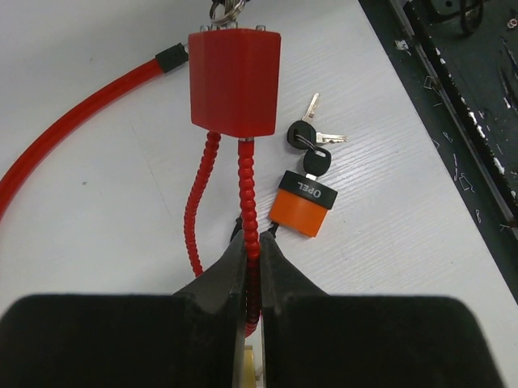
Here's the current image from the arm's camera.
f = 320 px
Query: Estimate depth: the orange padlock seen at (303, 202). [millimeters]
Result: Seen from the camera, the orange padlock seen at (303, 202) lies at a depth of 248 millimeters.
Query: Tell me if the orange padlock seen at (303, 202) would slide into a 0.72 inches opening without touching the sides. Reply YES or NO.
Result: NO
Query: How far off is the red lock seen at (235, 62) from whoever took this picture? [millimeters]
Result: The range from the camera to the red lock seen at (235, 62) is 88 millimeters.
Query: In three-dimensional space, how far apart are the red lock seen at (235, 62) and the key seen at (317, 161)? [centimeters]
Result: The vector from the red lock seen at (235, 62) to the key seen at (317, 161) has a length of 18 centimeters.
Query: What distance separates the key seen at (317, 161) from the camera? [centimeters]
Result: The z-distance from the camera to the key seen at (317, 161) is 26 centimeters.
